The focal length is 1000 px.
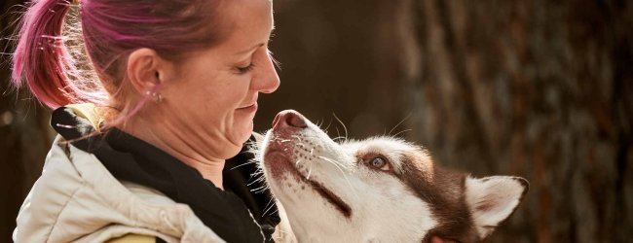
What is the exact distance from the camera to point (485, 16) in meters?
5.14

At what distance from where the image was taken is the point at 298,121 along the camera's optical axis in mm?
3146

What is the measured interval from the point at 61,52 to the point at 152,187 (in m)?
0.56

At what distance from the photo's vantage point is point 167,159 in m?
2.45

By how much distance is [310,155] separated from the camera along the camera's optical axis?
308cm

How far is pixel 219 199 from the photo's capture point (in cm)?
244

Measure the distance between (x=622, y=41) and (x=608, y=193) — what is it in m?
0.77

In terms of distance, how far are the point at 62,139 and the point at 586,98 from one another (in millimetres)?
3210

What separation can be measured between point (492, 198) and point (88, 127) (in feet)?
5.15

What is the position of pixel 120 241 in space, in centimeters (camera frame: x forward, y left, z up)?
(227, 44, -27)

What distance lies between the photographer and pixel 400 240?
3246 millimetres

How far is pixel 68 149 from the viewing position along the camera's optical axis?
2.43 meters

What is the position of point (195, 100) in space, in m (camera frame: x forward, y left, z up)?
(2.53, 0.31, 0.05)

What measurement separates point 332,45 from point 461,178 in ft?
25.5

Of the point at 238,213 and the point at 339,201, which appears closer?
the point at 238,213

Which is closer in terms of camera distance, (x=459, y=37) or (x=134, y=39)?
(x=134, y=39)

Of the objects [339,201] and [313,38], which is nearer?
[339,201]

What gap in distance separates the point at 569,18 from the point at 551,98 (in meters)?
0.41

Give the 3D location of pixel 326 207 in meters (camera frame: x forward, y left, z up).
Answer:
(3.07, -0.03, -0.26)

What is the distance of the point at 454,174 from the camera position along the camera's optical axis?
11.8ft

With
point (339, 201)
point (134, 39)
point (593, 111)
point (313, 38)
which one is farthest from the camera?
point (313, 38)

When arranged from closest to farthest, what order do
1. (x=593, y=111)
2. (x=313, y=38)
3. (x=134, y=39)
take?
(x=134, y=39) < (x=593, y=111) < (x=313, y=38)

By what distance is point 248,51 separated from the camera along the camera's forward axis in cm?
255
